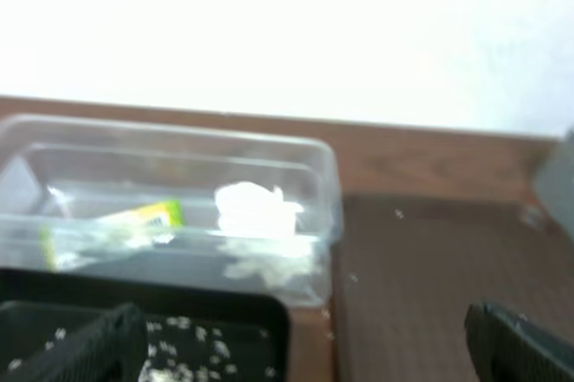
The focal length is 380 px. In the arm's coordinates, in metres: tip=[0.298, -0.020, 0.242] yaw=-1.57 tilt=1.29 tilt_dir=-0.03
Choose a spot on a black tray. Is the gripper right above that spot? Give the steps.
Black tray: at (4, 315)
Going straight down, the gripper lands: below the image
Offset right in the image ~ -0.228 m
Offset up in the image ~ 0.117 m
Image right, in the arm's axes = (cos(yaw), sin(yaw)) = (cos(-1.57), sin(-1.57)) = (0.001, -1.000)
Image up, in the arm's axes = (-sin(yaw), cos(yaw)) = (1.000, 0.001)
Move = offset right * image right + offset up * image up = -0.228 * (0.001, -1.000) + 0.117 * (1.000, 0.001) = (0.117, 0.228) m
New position = tip + move = (0.298, -0.020) + (0.117, 0.228) = (0.415, 0.208) m
Length of the move = sqrt(0.117**2 + 0.228**2) = 0.256 m
Lined up (within 0.02 m)? 0.256 >= 0.02, so no
